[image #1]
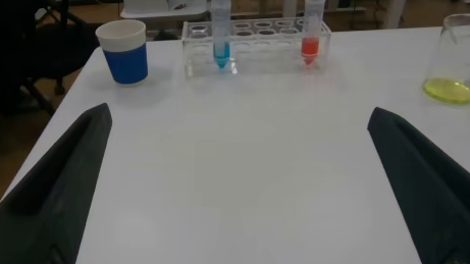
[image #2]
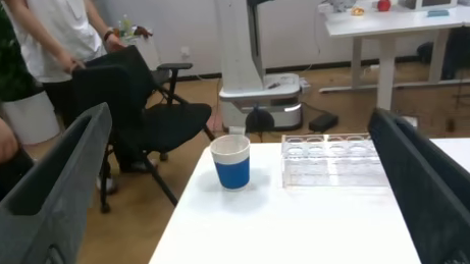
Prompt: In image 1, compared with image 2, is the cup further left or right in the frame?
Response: Left.

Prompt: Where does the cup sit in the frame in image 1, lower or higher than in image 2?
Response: Higher.

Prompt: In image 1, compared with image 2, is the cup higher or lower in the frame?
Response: Higher.

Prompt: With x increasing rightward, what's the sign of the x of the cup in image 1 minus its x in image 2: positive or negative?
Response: Negative.

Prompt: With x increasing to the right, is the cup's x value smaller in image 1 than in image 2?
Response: Yes.

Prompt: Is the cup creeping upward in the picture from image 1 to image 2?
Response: No.

